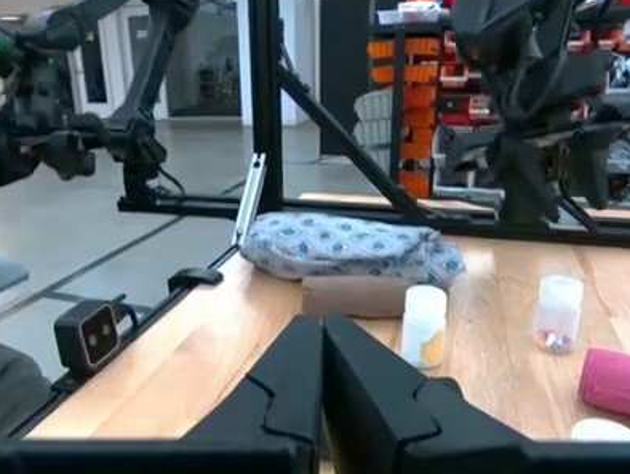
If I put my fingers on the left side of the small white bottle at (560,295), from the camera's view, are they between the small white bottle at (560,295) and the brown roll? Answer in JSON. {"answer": "yes"}
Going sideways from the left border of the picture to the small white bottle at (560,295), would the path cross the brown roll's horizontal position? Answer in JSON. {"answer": "yes"}
